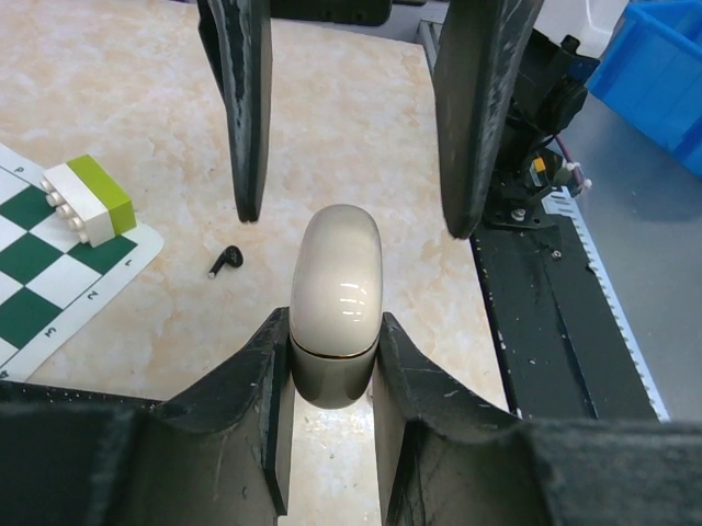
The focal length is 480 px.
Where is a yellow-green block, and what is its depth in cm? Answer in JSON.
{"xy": [100, 183], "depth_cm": 36.7}
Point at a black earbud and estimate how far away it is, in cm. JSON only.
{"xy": [233, 256], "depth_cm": 38.0}
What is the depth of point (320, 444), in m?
0.312
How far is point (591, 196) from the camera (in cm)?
52.4
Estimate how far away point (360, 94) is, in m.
0.568
